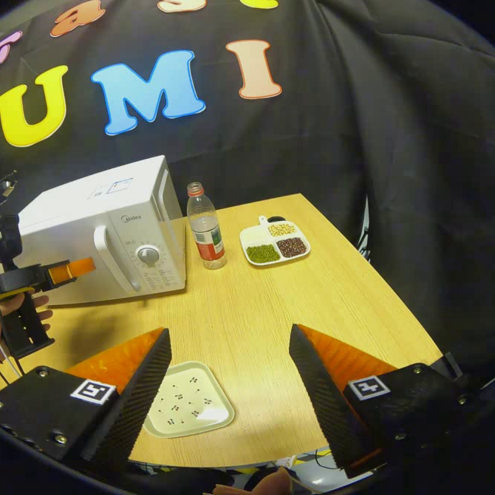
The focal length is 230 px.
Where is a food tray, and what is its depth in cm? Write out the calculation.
Location: (253, 235)
Opposite edges: (242, 245), (302, 232)
Size in pixels = √((302 - 242)² + (245 - 232)²) = 61 px
Actual size ≈ 15.8 cm
Distance from the camera = focal length × actual size / size in pixels = 230 × 15.8 / 61 = 59.6 cm
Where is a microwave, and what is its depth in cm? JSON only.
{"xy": [109, 219], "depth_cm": 35.9}
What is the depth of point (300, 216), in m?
0.670
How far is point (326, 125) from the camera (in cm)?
70.3
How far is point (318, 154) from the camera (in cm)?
76.3
